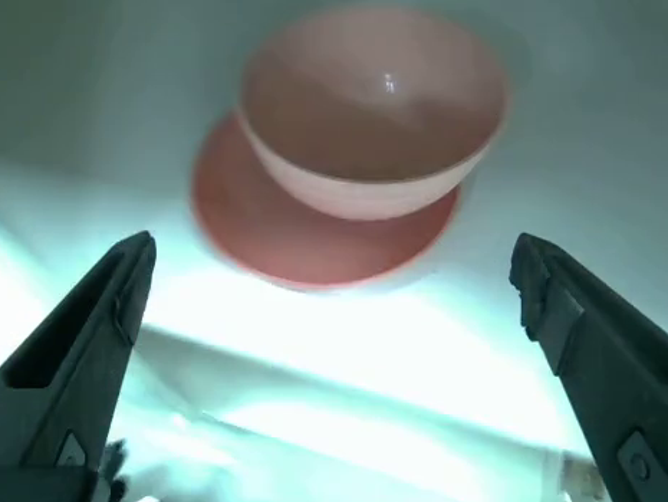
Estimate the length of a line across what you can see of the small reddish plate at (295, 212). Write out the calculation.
Real size ≈ 13.6 cm
Edge pixels: (194, 180), (421, 252)
Size in the image = sqrt((421 - 194)^2 + (252 - 180)^2) = 238 px
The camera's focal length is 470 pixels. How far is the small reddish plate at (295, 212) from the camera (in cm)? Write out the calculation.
Distance from the camera = focal length * real size / size in the image = 470 * 13.6 / 238 = 26.9 cm
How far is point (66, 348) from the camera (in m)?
0.09
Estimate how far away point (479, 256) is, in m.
0.25
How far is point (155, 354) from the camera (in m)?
0.25
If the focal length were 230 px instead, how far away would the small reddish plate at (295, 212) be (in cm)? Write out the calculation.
Distance from the camera = focal length * real size / size in the image = 230 * 13.6 / 238 = 13.1 cm
